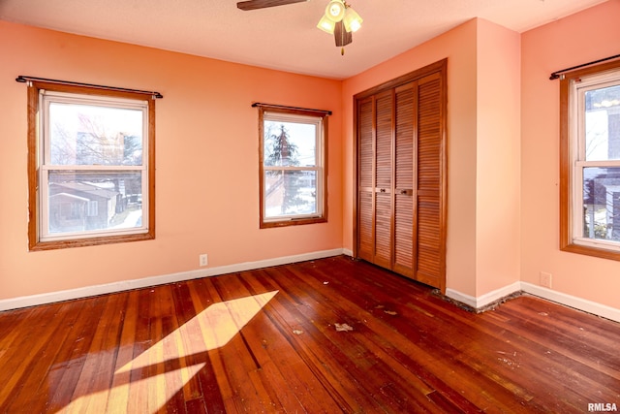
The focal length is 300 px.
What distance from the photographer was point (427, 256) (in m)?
3.13

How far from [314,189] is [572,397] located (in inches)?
129

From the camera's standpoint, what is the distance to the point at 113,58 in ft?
9.78

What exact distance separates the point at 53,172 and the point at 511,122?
4415 millimetres

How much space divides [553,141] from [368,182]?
1940mm

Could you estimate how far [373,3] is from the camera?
2369mm

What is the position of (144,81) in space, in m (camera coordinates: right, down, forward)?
(-1.74, -1.31, 3.12)

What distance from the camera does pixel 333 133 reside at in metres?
4.30

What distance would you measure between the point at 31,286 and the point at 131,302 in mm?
895

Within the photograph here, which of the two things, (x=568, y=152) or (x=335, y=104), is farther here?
(x=335, y=104)

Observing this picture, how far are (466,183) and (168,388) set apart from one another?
108 inches

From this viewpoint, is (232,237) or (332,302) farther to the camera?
(232,237)

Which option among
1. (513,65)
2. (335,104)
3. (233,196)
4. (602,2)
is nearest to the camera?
(602,2)

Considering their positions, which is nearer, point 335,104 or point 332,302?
point 332,302

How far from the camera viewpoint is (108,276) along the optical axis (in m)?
3.04

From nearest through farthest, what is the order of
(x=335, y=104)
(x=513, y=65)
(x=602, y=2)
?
(x=602, y=2) → (x=513, y=65) → (x=335, y=104)

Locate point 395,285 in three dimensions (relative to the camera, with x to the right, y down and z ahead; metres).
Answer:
(0.93, 0.85, 3.22)

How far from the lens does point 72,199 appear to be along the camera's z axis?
9.62 feet

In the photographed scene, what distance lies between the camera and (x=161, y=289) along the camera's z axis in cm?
315

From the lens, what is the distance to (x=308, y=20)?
2617 millimetres

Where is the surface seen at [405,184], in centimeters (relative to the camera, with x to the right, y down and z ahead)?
(109, -25, 338)

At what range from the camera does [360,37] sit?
2.93 metres

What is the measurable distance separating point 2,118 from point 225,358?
2855 mm
